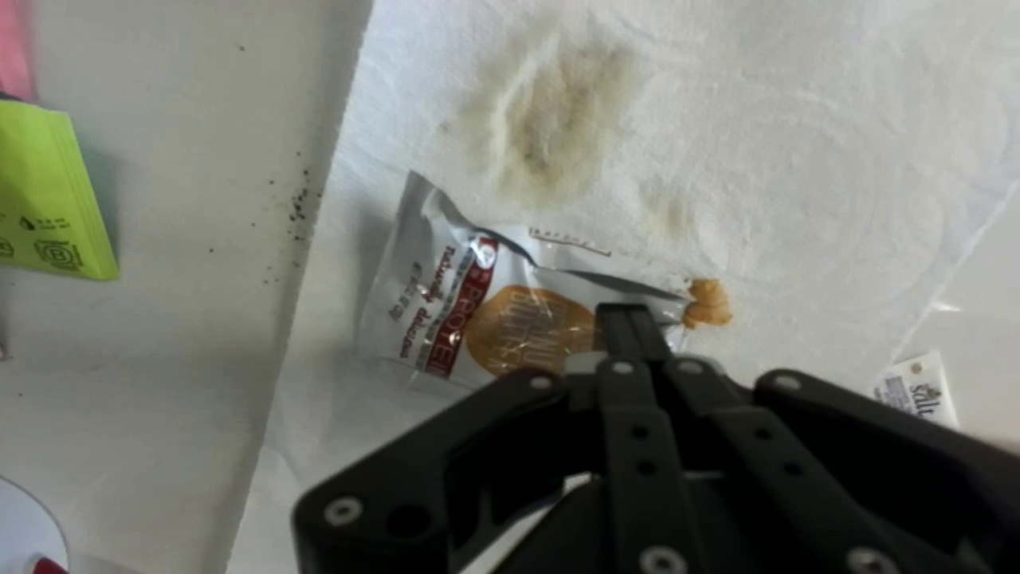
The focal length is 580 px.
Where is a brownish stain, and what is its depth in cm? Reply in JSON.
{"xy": [562, 111], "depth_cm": 16.7}
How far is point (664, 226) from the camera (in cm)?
17.5
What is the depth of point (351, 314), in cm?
19.0
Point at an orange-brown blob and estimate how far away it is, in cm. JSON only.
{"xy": [708, 302], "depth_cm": 17.8}
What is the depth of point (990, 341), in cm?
18.1
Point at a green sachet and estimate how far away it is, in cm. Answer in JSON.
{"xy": [52, 190], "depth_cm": 16.7}
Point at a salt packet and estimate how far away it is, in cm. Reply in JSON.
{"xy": [920, 391], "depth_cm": 18.7}
